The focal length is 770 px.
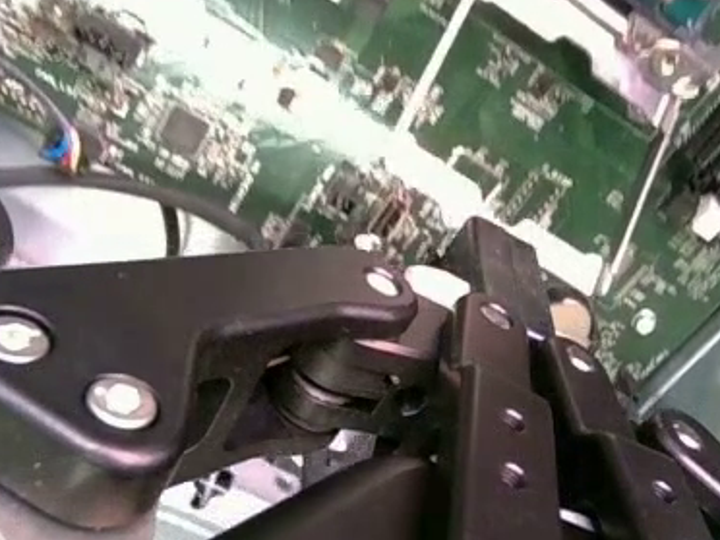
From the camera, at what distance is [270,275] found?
10.4cm

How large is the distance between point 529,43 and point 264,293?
0.423 ft

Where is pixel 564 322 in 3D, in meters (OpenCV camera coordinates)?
(0.062, 0.016, 0.230)

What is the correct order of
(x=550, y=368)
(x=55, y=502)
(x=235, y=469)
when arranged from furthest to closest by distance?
(x=235, y=469), (x=550, y=368), (x=55, y=502)

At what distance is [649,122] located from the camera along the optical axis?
203mm

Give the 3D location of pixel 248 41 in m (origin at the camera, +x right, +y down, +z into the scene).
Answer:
(-0.028, -0.058, 0.204)

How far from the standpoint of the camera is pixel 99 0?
202 mm

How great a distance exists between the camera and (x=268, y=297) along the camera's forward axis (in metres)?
0.098

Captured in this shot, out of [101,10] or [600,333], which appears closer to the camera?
[101,10]

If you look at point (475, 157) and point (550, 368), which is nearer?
point (550, 368)

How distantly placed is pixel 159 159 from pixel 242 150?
0.078ft

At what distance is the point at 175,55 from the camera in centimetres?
20.7

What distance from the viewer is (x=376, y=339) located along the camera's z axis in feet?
0.377

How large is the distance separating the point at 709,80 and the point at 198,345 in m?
0.164

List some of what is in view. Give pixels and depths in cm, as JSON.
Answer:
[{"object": "thin metal lever", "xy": [436, 55], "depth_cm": 20.1}]

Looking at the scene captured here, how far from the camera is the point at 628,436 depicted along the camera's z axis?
4.24 inches

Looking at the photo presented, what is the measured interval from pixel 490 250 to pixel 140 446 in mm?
98

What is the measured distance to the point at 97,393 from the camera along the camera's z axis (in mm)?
71
